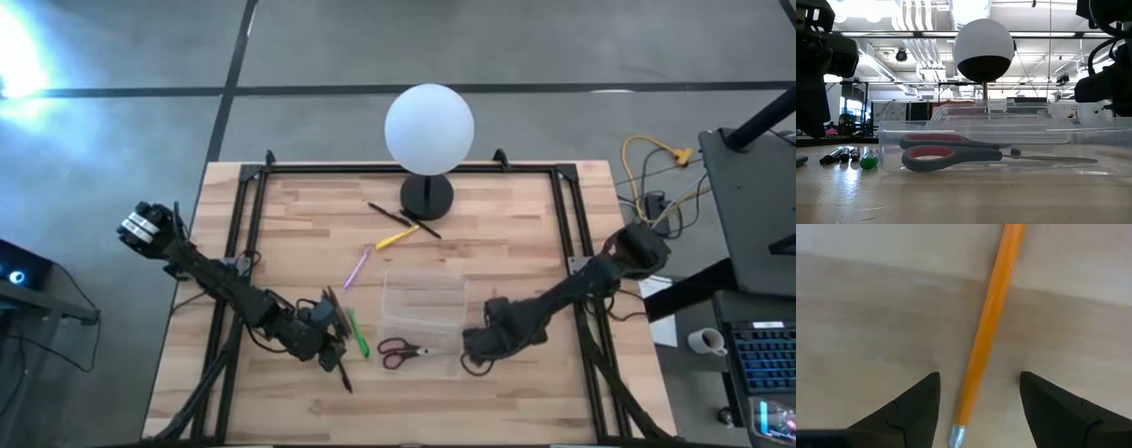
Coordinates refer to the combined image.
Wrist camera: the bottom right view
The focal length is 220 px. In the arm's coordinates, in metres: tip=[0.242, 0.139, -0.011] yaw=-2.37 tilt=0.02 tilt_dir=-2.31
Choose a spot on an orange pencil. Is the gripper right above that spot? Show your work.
Orange pencil: pixel (986, 334)
Going straight down, the gripper lands at: (986, 385)
Gap right in the image ≈ -0.002 m
Gap up in the image ≈ 0.027 m
Image right, in the arm's axes = (cos(yaw), sin(yaw)) = (cos(-2.37), sin(-2.37)) = (-0.717, -0.697)
Image up, in the arm's axes = (-sin(yaw), cos(yaw)) = (0.697, -0.717)
Move = gap right · image right + gap up · image up = -0.002 · (-0.717, -0.697) + 0.027 · (0.697, -0.717) = (0.020, -0.018) m
Target = tip + move = (0.242, 0.139) + (0.020, -0.018) = (0.262, 0.121) m
Distance to move = √(0.020² + (-0.018)²) = 0.027 m
Lined up (within 0.02 m)? 0.027 ≥ 0.02, so no
